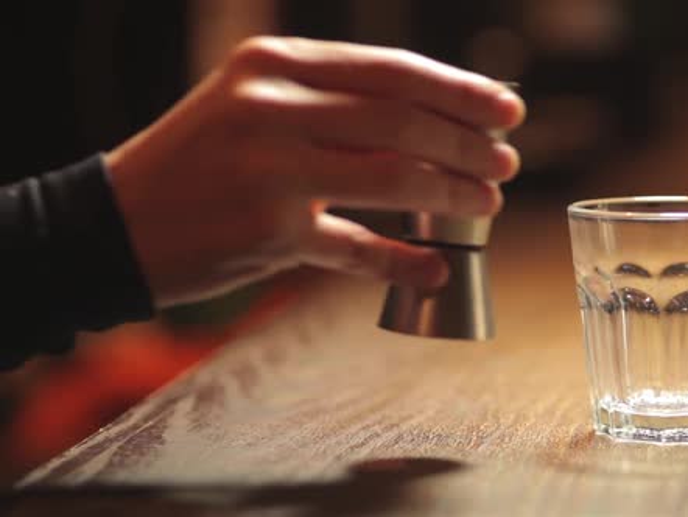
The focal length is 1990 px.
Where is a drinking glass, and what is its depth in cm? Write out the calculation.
Location: (674, 312)
Edges: (674, 196), (674, 443)
Apparent span = 443 - 196 = 247 px
True span ≈ 9.2 cm
Distance from the camera = focal length * true span / apparent span = 1990 * 9.2 / 247 = 74.1 cm
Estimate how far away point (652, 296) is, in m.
0.744
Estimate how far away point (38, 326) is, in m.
0.746
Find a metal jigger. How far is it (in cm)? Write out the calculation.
Location: (461, 287)
Edges: (430, 337), (508, 84)
Apparent span = sqrt((508 - 430)^2 + (337 - 84)^2) = 265 px
True span ≈ 9.9 cm
Distance from the camera = focal length * true span / apparent span = 1990 * 9.9 / 265 = 74.3 cm
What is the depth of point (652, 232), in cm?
72.1
